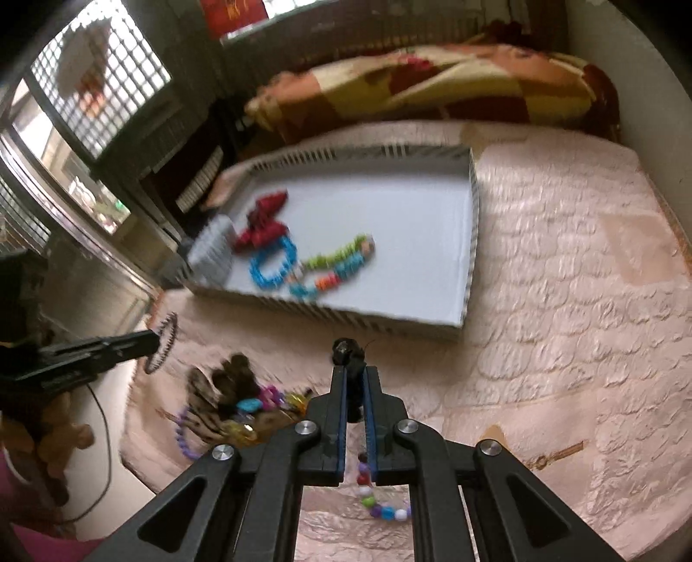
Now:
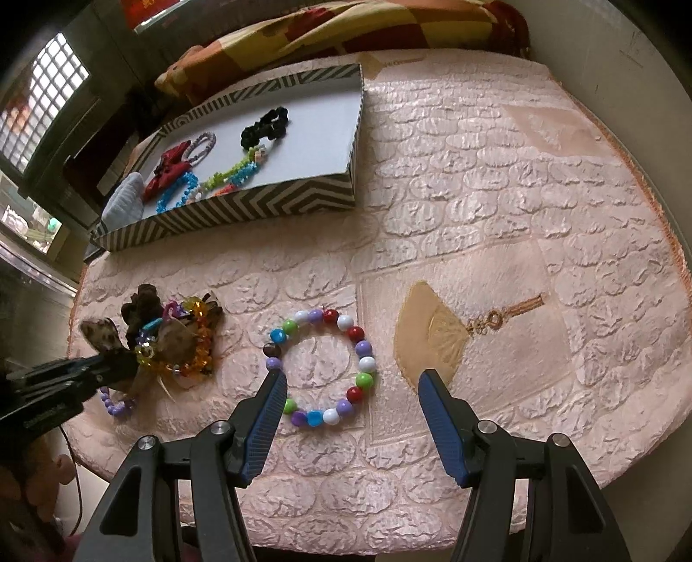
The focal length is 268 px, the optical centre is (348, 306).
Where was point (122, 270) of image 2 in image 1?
[206, 319]
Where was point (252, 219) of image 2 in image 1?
[358, 327]
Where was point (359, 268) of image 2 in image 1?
[450, 403]
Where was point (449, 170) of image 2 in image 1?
[543, 307]
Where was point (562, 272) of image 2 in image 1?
[606, 421]
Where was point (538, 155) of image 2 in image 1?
[621, 289]
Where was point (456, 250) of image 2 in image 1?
[530, 398]
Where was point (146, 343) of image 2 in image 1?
[246, 424]
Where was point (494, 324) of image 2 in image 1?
[539, 466]
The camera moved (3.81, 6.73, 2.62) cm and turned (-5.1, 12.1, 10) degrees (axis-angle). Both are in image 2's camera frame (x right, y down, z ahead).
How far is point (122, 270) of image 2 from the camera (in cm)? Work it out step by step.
Match in image 1: (206, 319)
Lens distortion: too large to triangulate
Depth ~ 21.9 cm
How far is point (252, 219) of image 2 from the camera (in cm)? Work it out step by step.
Match in image 1: (358, 327)
Lens distortion: too large to triangulate
Depth ~ 19.5 cm
